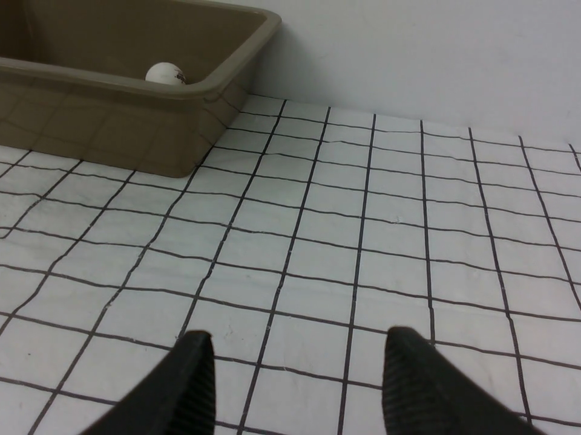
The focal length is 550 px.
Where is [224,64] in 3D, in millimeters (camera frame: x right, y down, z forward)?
(-50, -117, 422)

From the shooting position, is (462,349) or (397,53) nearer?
(462,349)

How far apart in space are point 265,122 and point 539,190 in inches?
10.17

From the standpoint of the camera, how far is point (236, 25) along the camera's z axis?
0.549 m

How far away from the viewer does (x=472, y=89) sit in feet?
1.800

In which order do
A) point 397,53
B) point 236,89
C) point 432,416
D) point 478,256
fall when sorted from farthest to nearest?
point 397,53 → point 236,89 → point 478,256 → point 432,416

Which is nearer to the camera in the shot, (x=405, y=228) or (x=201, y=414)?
(x=201, y=414)

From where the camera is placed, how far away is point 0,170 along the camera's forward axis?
444mm

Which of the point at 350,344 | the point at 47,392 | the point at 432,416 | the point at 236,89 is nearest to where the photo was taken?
the point at 432,416

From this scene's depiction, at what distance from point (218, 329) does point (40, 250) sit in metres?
0.140

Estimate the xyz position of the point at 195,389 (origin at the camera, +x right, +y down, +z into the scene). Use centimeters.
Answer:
(-1.7, 3.0, 9.6)

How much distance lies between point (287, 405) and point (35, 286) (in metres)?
0.174

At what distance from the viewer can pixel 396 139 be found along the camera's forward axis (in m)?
0.537

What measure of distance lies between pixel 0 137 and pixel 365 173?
0.313 meters

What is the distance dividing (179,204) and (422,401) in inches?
13.76

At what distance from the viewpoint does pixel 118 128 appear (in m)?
0.421

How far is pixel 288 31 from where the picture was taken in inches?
22.03

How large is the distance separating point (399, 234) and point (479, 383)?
0.135m

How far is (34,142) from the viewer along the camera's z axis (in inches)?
18.15

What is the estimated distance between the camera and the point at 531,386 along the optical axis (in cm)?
30.2

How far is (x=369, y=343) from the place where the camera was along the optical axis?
1.046 ft

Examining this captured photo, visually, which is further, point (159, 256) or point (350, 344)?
point (159, 256)

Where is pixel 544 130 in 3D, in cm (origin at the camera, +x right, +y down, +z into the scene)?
(25.3, -8.6, 55.5)
